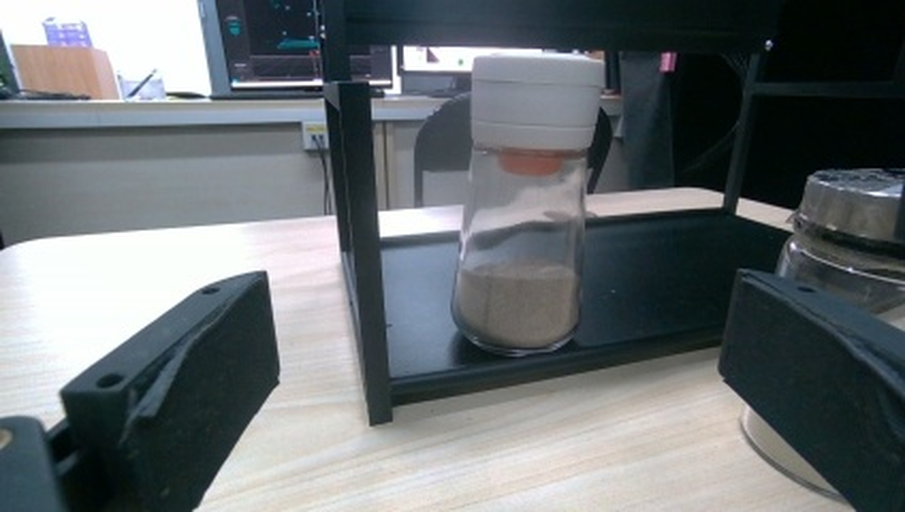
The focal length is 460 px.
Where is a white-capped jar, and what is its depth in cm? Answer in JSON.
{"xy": [536, 92], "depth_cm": 20.3}
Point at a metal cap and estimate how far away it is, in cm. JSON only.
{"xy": [850, 203], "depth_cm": 15.8}
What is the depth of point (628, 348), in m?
0.26
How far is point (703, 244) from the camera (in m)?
0.42
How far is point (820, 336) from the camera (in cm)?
7.1
